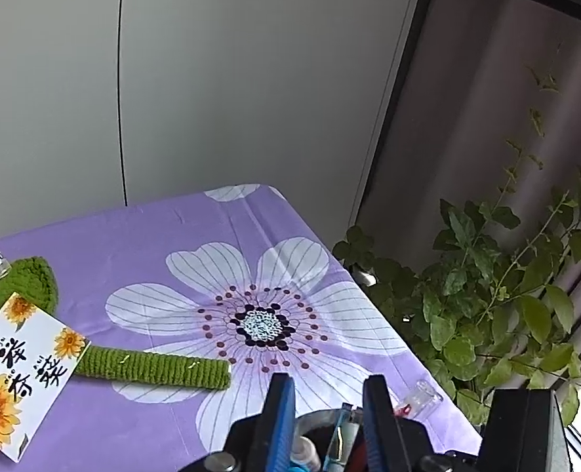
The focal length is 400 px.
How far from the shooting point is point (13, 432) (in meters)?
0.203

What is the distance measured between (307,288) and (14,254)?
1.051 feet

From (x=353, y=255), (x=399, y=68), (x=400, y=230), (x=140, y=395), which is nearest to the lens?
(x=140, y=395)

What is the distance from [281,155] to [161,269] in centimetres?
45.7

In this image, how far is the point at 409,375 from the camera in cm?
31.4

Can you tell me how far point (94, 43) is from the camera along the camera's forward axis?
484mm

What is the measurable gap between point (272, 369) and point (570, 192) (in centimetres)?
56.1

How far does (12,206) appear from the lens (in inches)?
21.74

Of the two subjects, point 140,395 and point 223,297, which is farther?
point 223,297

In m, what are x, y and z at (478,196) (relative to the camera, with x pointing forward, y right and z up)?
(0.731, 0.366, 0.086)

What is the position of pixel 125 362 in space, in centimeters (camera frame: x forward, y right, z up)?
(26.5, -12.2, -8.8)

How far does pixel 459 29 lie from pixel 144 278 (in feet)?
2.362

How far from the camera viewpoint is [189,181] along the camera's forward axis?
2.348 feet

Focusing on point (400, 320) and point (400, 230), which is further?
point (400, 230)

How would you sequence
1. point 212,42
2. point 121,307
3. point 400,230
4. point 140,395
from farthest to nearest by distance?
point 400,230, point 212,42, point 121,307, point 140,395

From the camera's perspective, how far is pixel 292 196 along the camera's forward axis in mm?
867

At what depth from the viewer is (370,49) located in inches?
28.12

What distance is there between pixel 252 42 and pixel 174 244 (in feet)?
1.260

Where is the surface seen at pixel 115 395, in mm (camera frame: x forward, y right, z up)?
(266, -135, -115)

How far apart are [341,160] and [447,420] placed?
2.188 feet

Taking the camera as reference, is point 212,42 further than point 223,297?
Yes

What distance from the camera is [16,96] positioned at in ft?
1.514

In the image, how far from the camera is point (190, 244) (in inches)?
16.36
